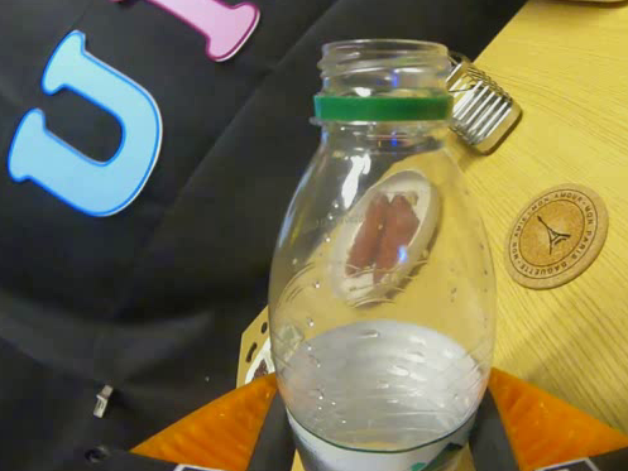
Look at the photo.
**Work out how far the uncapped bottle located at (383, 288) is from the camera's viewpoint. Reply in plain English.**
The uncapped bottle located at (383, 288) sits about 8.7 cm away.

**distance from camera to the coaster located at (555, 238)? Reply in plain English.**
The camera is 28.3 cm from the coaster located at (555, 238).

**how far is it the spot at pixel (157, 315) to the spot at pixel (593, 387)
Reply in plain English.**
Looks like 80.6 cm.

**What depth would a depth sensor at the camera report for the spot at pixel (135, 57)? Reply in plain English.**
Around 58.8 cm.

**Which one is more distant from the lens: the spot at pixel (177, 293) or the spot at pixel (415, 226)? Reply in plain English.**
The spot at pixel (177, 293) lies farther out.

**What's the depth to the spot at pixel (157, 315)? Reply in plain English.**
Estimated at 82.3 cm.

